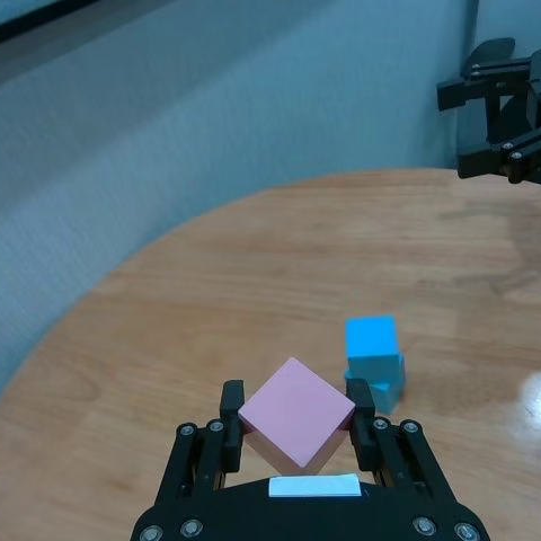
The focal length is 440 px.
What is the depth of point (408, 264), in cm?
38.9
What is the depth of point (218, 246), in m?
0.482
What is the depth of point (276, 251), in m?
0.449
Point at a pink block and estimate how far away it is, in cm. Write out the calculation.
Location: (296, 416)
Opposite edges: (263, 457), (329, 384)
Span in the image = sqrt((329 - 263)^2 + (457 - 384)^2) = 98 px
Actual span: about 3.6 cm
Distance from the camera = focal length * actual span / span in the image = 440 * 3.6 / 98 = 16.2 cm
